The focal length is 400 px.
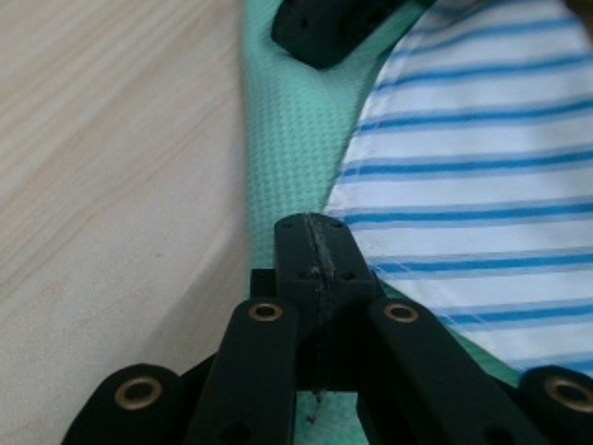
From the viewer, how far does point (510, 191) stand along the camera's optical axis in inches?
4.74

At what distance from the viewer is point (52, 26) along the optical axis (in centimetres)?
14.6

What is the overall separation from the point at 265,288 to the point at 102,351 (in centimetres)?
5.8

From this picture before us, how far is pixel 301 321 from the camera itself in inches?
3.01

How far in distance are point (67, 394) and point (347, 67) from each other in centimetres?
12.7

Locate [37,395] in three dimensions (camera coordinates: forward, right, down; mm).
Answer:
(103, -70, 47)

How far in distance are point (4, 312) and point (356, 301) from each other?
3.96 inches

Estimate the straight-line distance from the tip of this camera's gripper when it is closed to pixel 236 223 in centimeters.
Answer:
2.8

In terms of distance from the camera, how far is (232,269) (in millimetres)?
123

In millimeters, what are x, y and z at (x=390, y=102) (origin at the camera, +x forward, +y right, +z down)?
(123, 28, -36)

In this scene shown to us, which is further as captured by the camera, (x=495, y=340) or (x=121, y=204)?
(x=121, y=204)

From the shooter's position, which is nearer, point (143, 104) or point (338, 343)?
point (338, 343)

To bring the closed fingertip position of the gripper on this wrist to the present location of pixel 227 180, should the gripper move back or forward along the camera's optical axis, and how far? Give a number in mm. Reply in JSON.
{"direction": "forward", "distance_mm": 19}

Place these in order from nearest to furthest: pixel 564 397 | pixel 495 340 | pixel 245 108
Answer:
pixel 564 397 < pixel 495 340 < pixel 245 108

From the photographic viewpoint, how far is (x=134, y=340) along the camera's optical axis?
0.11 metres

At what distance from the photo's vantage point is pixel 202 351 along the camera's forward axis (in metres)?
0.11

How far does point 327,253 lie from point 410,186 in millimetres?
43

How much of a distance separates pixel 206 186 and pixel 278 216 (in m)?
0.04

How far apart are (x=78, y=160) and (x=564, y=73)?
6.52 inches

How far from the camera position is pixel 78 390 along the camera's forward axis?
0.346 feet

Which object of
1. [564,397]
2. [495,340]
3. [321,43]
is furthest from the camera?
[321,43]

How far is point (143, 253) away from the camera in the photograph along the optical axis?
4.76 inches

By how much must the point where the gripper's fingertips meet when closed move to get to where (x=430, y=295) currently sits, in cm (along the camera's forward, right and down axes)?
(-1.3, 3.0, 1.0)

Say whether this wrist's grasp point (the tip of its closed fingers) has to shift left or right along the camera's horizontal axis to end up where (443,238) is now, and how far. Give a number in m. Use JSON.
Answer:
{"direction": "right", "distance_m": 0.036}

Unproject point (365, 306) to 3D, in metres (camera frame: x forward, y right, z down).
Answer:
(0.076, 0.013, 0.016)

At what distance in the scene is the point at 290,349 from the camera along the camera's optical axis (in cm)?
6.1
